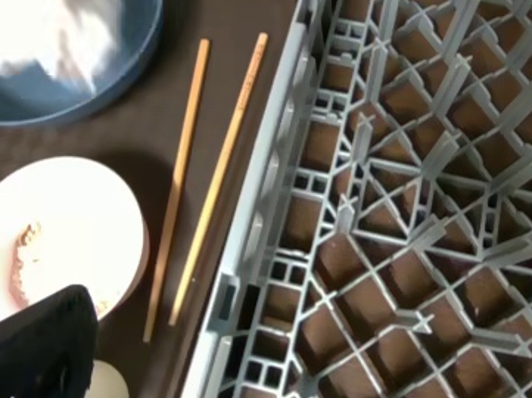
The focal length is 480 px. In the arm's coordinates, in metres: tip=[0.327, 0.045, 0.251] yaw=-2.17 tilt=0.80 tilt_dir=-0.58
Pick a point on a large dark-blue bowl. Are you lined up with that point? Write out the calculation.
Large dark-blue bowl: pixel (18, 100)
Going straight down, the gripper lands at: (329, 331)
Error right in the image ≈ -0.259 m
Error up in the image ≈ 0.175 m
Image right, in the arm's axes = (cos(yaw), sin(yaw)) = (cos(-2.17), sin(-2.17)) = (-0.564, -0.826)
Image up, in the arm's axes = (-sin(yaw), cos(yaw)) = (0.826, -0.564)
Move = error right * image right + error up * image up = -0.259 * (-0.564, -0.826) + 0.175 * (0.826, -0.564) = (0.291, 0.115) m
Target = tip + move = (0.327, 0.045) + (0.291, 0.115) = (0.618, 0.160) m
Length of the move = sqrt(0.291^2 + 0.115^2) = 0.313 m
Lined up (within 0.02 m)? 0.313 >= 0.02, so no
